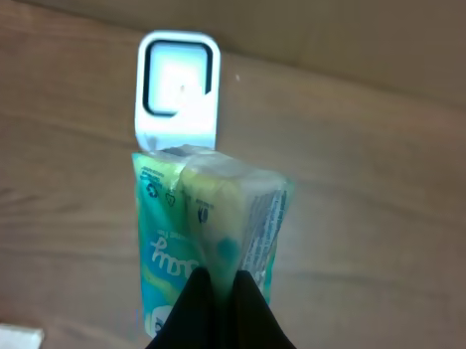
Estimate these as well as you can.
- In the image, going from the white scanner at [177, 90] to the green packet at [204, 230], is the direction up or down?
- down
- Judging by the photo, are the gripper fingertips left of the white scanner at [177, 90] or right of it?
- right
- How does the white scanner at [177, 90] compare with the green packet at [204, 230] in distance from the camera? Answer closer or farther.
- farther
